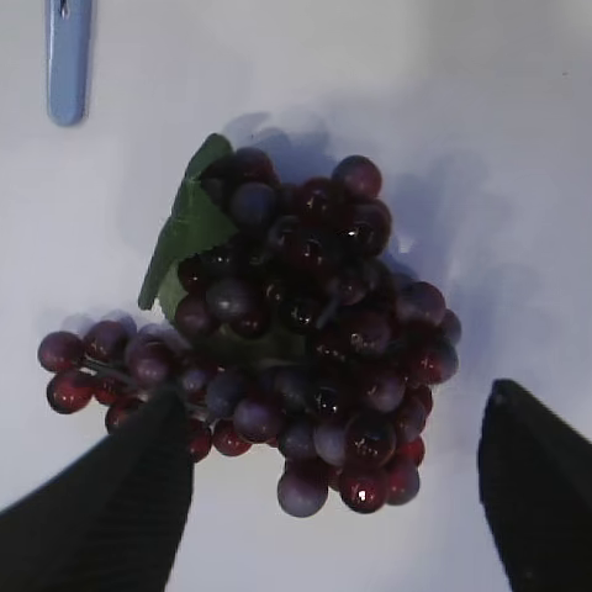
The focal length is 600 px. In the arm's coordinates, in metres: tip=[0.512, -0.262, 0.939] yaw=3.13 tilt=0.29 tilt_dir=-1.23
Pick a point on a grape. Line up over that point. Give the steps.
Grape: pixel (59, 352)
Spot straight below the gripper: (354, 304)
Error right in the image ~ -0.128 m
Error up in the image ~ -0.029 m
Image right, in the arm's axes = (cos(yaw), sin(yaw)) = (cos(3.13), sin(3.13)) = (-1.000, 0.012)
Image up, in the arm's axes = (-sin(yaw), cos(yaw)) = (-0.012, -1.000)
Move = error right * image right + error up * image up = -0.128 * (-1.000, 0.012) + (-0.029) * (-0.012, -1.000) = (0.128, 0.027) m
Target = tip + move = (0.512, -0.262) + (0.128, 0.027) = (0.640, -0.235) m
Distance to move = sqrt(0.128**2 + 0.027**2) = 0.131 m
Lined up before moving (within 0.02 m)? 0.131 >= 0.02, so no
